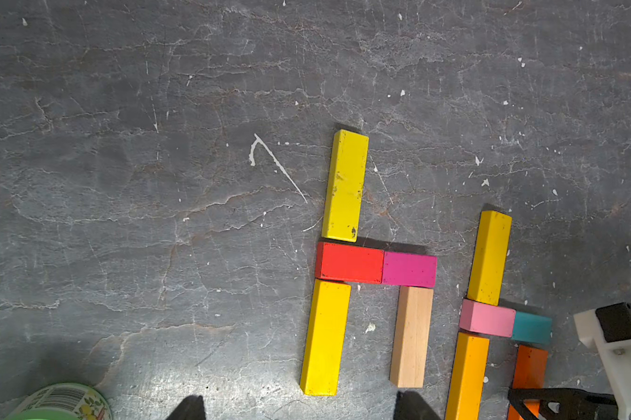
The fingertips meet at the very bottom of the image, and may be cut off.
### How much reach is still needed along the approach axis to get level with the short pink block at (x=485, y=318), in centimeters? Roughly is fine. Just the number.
19

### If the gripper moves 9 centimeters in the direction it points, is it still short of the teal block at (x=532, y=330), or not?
yes

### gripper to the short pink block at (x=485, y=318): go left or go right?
right

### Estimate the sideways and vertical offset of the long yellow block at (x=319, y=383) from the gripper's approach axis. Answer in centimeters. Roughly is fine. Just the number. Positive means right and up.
2, -13

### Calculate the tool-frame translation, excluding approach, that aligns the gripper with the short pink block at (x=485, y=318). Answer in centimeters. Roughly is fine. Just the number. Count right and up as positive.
19, -13

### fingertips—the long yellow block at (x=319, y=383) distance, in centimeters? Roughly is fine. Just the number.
18

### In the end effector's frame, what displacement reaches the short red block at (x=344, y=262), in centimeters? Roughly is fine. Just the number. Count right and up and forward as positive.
4, -5, 17

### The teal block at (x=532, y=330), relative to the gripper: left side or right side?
right

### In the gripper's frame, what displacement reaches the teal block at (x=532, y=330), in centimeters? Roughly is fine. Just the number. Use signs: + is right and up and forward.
26, -15, 20

